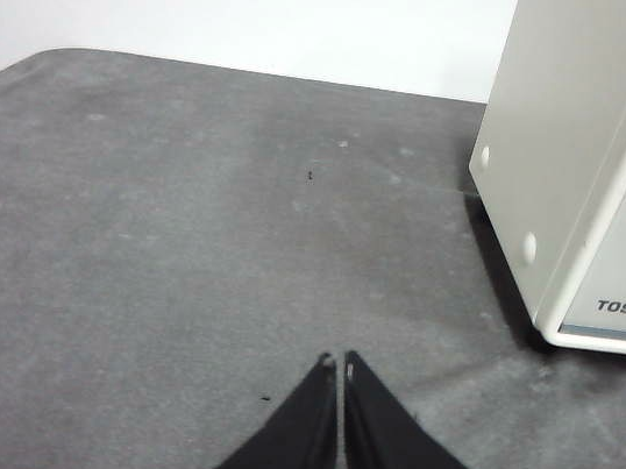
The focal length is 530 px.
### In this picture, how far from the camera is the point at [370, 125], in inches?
roughly 23.3 inches

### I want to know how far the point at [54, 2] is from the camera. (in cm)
roughly 67.8 centimetres

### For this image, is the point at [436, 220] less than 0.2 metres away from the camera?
no

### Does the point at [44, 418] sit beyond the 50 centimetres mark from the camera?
no

